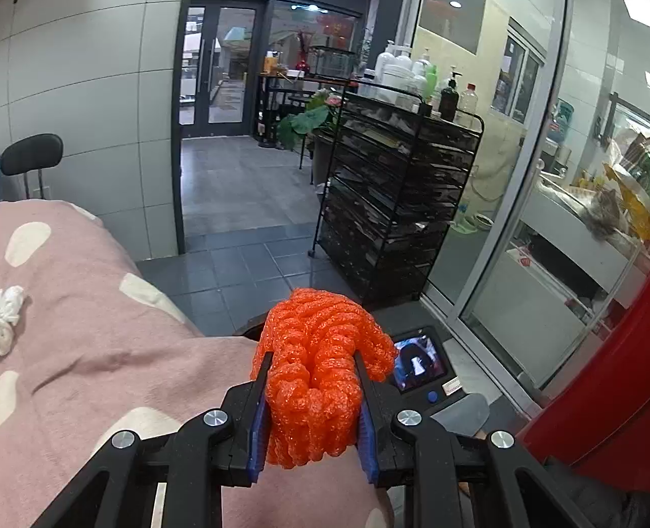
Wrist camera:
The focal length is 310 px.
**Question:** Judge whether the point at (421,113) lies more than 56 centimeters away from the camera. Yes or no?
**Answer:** yes

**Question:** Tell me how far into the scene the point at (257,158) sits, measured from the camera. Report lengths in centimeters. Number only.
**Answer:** 333.4

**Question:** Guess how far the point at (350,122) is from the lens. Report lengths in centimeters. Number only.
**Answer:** 119.3

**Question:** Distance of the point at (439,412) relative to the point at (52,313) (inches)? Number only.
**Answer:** 13.0

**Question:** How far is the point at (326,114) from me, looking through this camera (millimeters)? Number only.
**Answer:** 1915

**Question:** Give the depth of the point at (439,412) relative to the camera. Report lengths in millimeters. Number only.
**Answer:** 217

